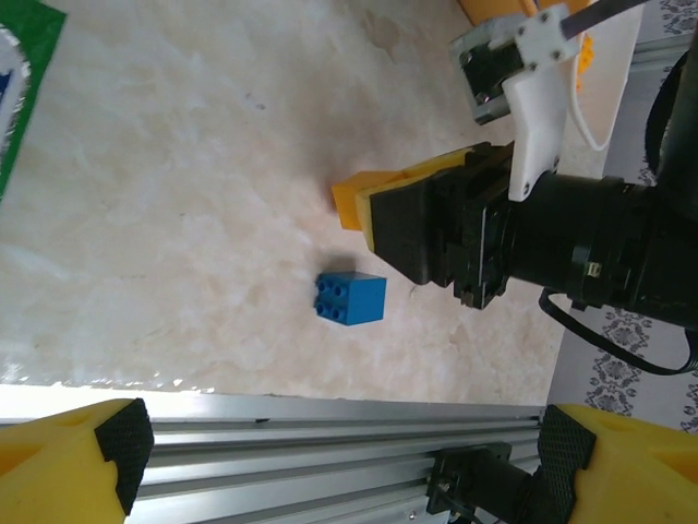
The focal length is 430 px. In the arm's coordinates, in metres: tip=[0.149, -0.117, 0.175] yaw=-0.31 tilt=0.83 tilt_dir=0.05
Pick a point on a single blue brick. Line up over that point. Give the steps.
Single blue brick: at (351, 298)
Spot straight below the gripper: (100, 287)
Offset right in the image ~ 0.144 m
Offset up in the image ~ -0.027 m
Image right, in the arm's axes = (cos(yaw), sin(yaw)) = (cos(-0.31), sin(-0.31)) = (0.952, -0.305)
Image up, in the arm's axes = (-sin(yaw), cos(yaw)) = (0.305, 0.952)
Move = offset right * image right + offset up * image up = 0.144 * (0.952, -0.305) + (-0.027) * (0.305, 0.952) = (0.129, -0.070) m
Goal = tip + move = (0.149, -0.117) + (0.129, -0.070) = (0.278, -0.187) m
Length of the move = sqrt(0.129**2 + (-0.070)**2) = 0.147 m
Lined up already (within 0.02 m)? 0.147 >= 0.02, so no
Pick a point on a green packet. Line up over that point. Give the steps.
Green packet: at (22, 87)
Spot straight below the gripper: (100, 287)
Offset right in the image ~ -0.025 m
Offset up in the image ~ 0.087 m
Image right, in the arm's axes = (cos(yaw), sin(yaw)) = (cos(-0.31), sin(-0.31)) = (0.952, -0.305)
Image up, in the arm's axes = (-sin(yaw), cos(yaw)) = (0.305, 0.952)
Move = offset right * image right + offset up * image up = -0.025 * (0.952, -0.305) + 0.087 * (0.305, 0.952) = (0.003, 0.090) m
Goal = tip + move = (0.149, -0.117) + (0.003, 0.090) = (0.152, -0.027) m
Length of the move = sqrt(0.003**2 + 0.090**2) = 0.090 m
Lined up already (within 0.02 m)? 0.090 >= 0.02, so no
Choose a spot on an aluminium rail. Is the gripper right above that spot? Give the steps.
Aluminium rail: at (273, 437)
Spot straight below the gripper: (100, 287)
Offset right in the image ~ 0.105 m
Offset up in the image ~ -0.132 m
Image right, in the arm's axes = (cos(yaw), sin(yaw)) = (cos(-0.31), sin(-0.31)) = (0.952, -0.305)
Image up, in the arm's axes = (-sin(yaw), cos(yaw)) = (0.305, 0.952)
Move = offset right * image right + offset up * image up = 0.105 * (0.952, -0.305) + (-0.132) * (0.305, 0.952) = (0.060, -0.158) m
Goal = tip + move = (0.149, -0.117) + (0.060, -0.158) = (0.209, -0.275) m
Length of the move = sqrt(0.060**2 + (-0.158)**2) = 0.169 m
Lined up (within 0.02 m)? 0.169 >= 0.02, so no
